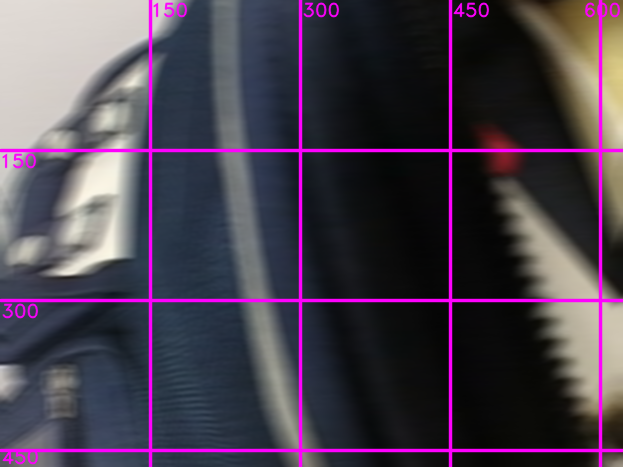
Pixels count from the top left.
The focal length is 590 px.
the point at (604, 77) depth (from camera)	99 millimeters
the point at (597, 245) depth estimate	96 millimeters
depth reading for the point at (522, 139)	105 millimeters
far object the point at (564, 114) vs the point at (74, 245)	The point at (74, 245)
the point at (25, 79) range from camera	399 millimeters
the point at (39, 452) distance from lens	204 millimeters
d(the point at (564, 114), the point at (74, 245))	160 millimeters
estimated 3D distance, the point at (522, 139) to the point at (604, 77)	20 millimeters
